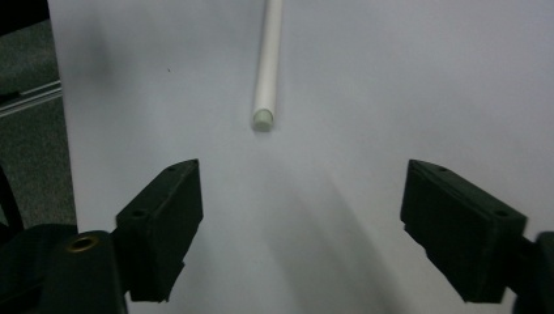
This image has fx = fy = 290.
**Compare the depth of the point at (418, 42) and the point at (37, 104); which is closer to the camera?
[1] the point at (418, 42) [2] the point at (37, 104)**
[1]

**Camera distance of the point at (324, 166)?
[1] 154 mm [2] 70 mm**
[1]

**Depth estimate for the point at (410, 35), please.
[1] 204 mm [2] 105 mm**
[1]

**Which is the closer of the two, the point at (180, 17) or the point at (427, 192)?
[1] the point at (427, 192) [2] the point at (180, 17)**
[1]

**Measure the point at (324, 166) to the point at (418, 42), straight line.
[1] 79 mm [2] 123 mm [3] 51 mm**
[2]

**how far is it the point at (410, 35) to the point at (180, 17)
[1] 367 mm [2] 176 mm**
[2]

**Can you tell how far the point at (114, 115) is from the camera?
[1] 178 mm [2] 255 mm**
[1]

